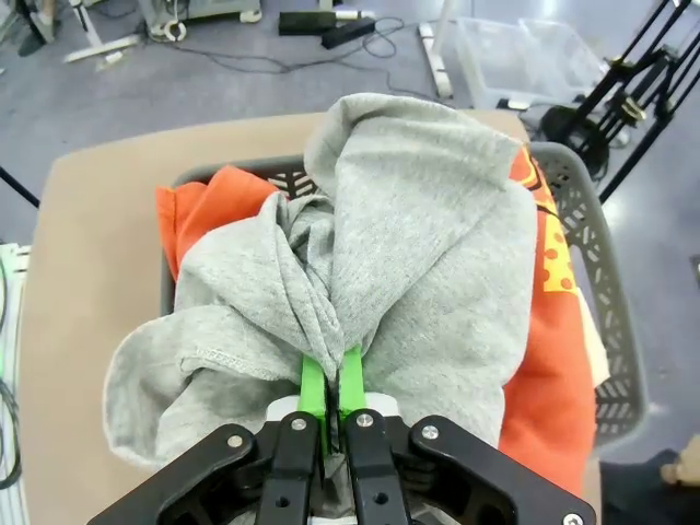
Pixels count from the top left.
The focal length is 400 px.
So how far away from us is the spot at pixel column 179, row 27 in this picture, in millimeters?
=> roughly 1606mm
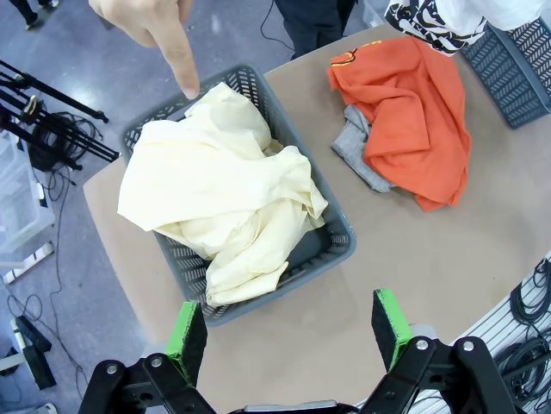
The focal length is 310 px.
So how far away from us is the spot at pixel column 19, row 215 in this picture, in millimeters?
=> roughly 1428mm
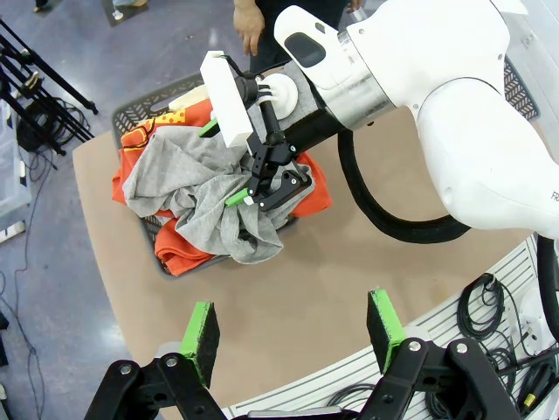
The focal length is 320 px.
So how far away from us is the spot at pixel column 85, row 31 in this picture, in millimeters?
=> roughly 1635mm
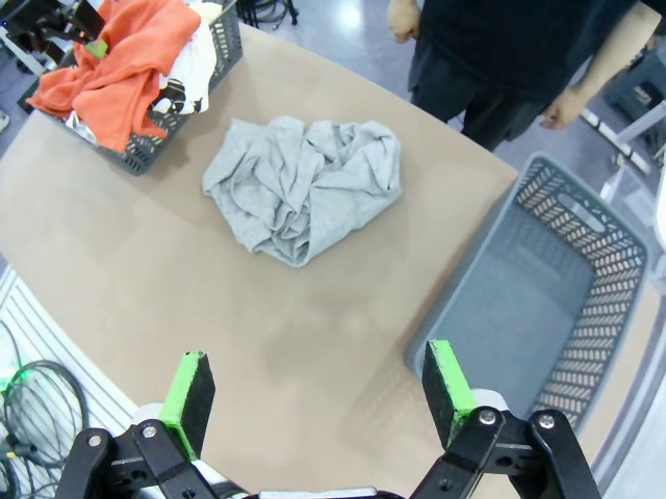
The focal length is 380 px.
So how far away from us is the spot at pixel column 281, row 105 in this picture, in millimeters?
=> roughly 542mm
